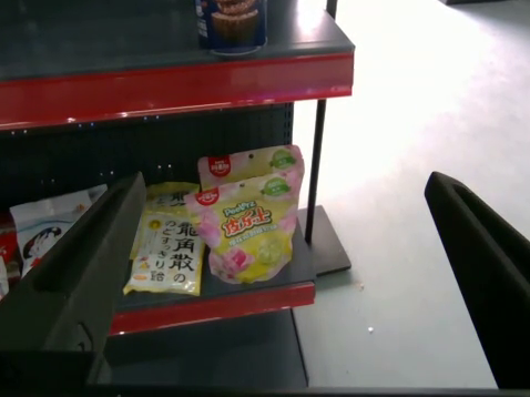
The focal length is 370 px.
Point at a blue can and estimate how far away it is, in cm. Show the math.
Pixel: (231, 16)
Endpoints: (199, 26), (265, 26)
Span in pixels = 265 - 199 = 66 px
Actual span ≈ 5.9 cm
Depth = focal length · actual span / span in pixels = 370 · 5.9 / 66 = 33.1 cm
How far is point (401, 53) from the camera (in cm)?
266.7
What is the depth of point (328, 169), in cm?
180.5
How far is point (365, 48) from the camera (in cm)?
273.8
